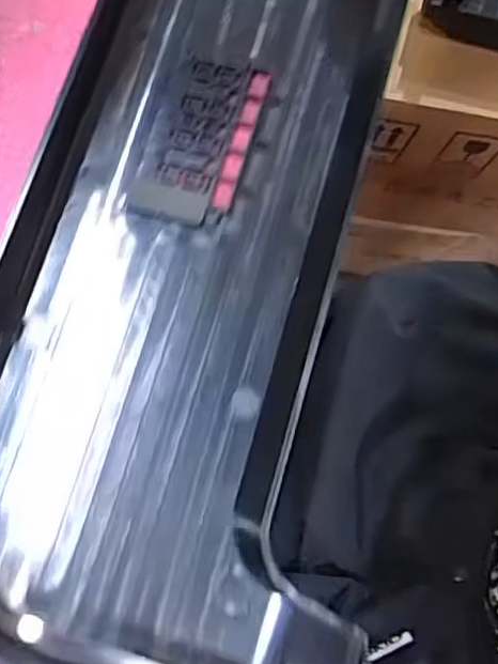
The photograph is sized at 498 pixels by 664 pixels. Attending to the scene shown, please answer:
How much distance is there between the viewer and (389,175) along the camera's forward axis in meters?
0.755

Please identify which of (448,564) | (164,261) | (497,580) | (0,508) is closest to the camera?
(0,508)

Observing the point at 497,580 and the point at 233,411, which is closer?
the point at 233,411

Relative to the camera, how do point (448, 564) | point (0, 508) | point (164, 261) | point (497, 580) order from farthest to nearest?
1. point (448, 564)
2. point (497, 580)
3. point (164, 261)
4. point (0, 508)

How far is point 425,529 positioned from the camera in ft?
1.467

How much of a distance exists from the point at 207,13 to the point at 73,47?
0.233 feet

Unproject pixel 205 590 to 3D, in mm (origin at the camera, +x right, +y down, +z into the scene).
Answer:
(-20, 108, 302)

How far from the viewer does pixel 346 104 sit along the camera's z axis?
343 millimetres

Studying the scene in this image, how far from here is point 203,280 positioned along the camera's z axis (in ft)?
1.065

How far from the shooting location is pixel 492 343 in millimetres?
499

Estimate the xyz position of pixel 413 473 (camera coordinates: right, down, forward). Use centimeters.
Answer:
(10.0, 8.6, 45.5)

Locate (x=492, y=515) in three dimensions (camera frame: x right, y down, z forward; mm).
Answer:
(140, 106, 436)

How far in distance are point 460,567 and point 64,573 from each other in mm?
258

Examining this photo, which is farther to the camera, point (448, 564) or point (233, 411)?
point (448, 564)

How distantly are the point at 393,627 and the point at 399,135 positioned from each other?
43.7 centimetres

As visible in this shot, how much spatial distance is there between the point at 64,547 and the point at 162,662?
0.198 ft

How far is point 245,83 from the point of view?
1.117ft

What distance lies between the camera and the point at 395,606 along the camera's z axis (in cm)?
44.8

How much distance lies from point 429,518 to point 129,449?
0.726ft

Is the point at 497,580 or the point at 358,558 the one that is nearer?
the point at 497,580

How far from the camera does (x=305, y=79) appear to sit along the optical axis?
0.346 metres

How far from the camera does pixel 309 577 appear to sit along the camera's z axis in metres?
0.453

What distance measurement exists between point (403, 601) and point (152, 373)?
0.784 ft
